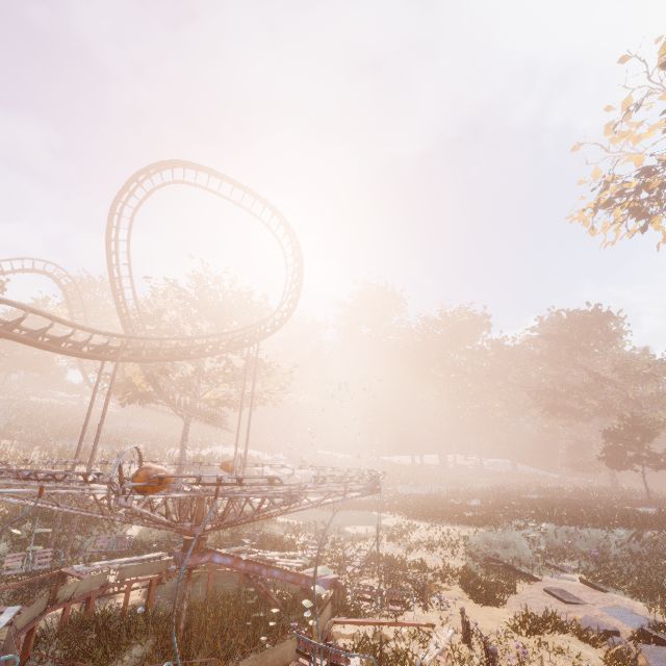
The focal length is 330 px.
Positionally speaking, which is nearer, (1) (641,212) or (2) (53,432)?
(1) (641,212)

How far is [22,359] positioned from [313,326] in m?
46.8

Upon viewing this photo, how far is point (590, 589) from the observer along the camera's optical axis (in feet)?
44.3

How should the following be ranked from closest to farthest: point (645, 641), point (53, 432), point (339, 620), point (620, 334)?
point (339, 620)
point (645, 641)
point (53, 432)
point (620, 334)

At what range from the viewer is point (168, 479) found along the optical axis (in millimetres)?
5426

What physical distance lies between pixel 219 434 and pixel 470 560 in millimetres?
62427

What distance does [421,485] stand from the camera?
50.5 metres

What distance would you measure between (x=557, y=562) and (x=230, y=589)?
15695 mm

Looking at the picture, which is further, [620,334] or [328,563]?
[620,334]

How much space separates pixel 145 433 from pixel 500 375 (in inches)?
2473

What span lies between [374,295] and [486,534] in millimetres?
59603

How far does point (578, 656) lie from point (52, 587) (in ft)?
52.0

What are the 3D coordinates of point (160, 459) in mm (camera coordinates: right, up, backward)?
(-18861, -13847, -36469)

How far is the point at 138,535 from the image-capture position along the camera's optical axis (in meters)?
17.4

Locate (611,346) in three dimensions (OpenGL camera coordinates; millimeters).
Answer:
(40804, -1907, -48812)

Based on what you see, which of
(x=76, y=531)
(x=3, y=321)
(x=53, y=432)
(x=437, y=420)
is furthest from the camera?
(x=437, y=420)

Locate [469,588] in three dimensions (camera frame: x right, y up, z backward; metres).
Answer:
(4.91, -9.17, -11.95)

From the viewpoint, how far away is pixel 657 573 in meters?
14.8

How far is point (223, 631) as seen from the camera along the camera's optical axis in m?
8.57

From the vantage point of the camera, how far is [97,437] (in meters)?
14.8

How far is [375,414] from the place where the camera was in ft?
210

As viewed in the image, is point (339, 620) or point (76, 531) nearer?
point (339, 620)

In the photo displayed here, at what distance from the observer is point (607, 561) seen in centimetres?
1739
